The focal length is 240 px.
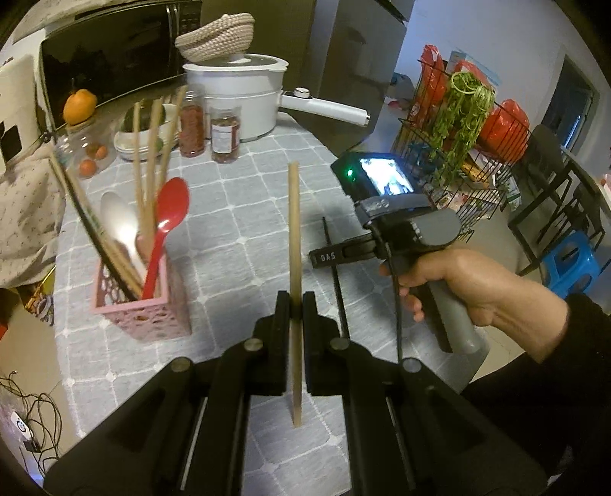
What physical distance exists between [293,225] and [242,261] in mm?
182

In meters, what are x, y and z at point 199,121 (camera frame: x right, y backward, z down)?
(-0.184, -0.385, -0.230)

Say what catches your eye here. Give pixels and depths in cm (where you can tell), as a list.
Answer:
- red spoon [168,218]: 16.1 cm
- pink perforated holder [143,316]: 16.4 cm
- white pot [236,98]: 38.5 cm
- wooden chopstick [294,237]: 13.7 cm
- wire rack [469,145]
- black chopstick [336,274]: 30.8 cm

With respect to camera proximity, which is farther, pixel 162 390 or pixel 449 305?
pixel 449 305

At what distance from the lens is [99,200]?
12.61 inches

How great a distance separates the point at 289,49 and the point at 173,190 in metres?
0.635

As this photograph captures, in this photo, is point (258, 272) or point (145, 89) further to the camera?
point (145, 89)

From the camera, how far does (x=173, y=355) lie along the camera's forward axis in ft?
0.689

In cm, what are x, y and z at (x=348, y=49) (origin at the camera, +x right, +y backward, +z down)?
(16.5, -53.1, -59.0)

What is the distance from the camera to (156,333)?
0.201m

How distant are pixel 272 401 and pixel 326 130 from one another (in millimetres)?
852

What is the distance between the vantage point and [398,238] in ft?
0.533

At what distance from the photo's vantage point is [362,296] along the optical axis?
0.958ft

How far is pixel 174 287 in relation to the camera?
0.209m

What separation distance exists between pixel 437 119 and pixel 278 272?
1.389ft

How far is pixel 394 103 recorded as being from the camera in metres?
2.199

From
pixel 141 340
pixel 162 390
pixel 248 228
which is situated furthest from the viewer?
pixel 248 228

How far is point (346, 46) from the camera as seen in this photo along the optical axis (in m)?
0.513
